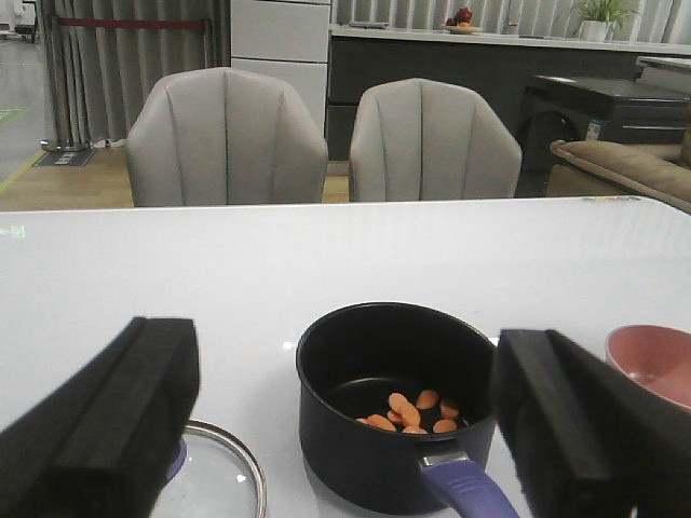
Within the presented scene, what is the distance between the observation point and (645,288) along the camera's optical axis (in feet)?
2.483

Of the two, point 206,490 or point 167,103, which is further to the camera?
point 167,103

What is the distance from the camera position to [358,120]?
1.386m

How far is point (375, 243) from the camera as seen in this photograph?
2.773 ft

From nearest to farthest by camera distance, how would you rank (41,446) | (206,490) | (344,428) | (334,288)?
1. (41,446)
2. (344,428)
3. (206,490)
4. (334,288)

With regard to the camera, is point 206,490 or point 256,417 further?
point 256,417

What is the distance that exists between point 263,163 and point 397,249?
678mm

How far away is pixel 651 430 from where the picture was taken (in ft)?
0.237

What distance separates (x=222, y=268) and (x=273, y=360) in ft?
0.734

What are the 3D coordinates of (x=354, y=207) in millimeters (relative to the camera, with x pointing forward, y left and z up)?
(987, -15, 51)

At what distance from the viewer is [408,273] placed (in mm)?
756

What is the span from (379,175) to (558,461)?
4.396 ft

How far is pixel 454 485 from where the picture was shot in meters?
0.314

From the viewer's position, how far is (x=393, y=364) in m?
0.522

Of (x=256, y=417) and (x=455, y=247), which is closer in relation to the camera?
(x=256, y=417)

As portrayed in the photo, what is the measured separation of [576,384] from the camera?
8.9cm

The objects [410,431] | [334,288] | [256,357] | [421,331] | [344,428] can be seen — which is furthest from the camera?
[334,288]

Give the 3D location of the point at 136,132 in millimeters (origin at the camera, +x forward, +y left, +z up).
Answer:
(1247, 491, 241)

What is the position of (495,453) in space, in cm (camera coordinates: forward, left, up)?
(45.2, -12.6, -18.6)

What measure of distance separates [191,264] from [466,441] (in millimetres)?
491

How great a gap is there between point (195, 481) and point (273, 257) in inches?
15.58

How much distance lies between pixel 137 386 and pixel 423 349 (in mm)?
439

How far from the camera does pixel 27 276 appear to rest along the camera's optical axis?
0.683m
